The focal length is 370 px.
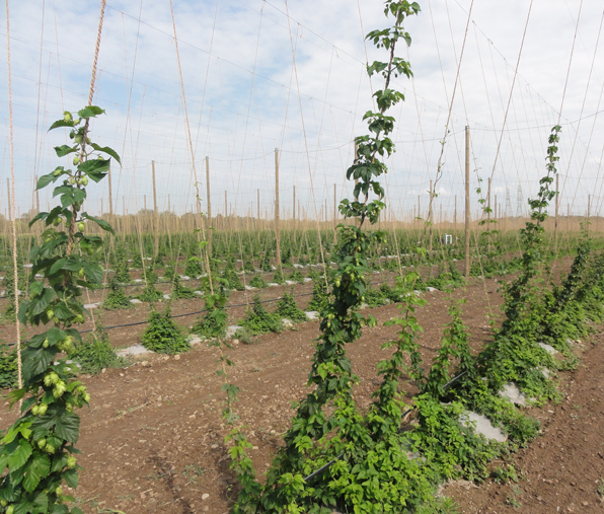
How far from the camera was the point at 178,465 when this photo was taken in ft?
9.59

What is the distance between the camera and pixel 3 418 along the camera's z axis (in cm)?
363

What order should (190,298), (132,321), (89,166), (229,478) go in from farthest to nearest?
(190,298) > (132,321) > (229,478) > (89,166)

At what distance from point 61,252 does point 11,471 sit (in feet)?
2.79

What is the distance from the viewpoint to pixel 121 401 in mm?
4028

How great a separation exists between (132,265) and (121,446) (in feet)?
36.7

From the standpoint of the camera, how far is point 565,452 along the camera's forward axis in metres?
3.32

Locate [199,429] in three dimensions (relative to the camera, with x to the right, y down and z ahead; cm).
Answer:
(-97, 163, 347)

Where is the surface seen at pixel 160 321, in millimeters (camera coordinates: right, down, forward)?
(-2107, 969, 5486)

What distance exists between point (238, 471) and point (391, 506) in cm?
106

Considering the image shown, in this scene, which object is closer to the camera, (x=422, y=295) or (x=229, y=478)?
(x=229, y=478)

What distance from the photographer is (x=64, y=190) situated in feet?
4.52

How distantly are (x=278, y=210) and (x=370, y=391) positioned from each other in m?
7.44

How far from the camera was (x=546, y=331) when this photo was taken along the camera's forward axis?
591 cm

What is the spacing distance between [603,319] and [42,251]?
9.29m

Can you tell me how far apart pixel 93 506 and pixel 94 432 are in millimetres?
1091

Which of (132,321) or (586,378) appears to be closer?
(586,378)

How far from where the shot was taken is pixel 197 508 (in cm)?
246

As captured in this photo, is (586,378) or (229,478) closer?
(229,478)

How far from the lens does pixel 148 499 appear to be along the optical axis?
8.38ft

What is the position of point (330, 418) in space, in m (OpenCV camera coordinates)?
(0.18, 0.99, 2.25)

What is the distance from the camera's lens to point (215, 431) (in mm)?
3423

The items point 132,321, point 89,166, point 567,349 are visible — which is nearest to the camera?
point 89,166
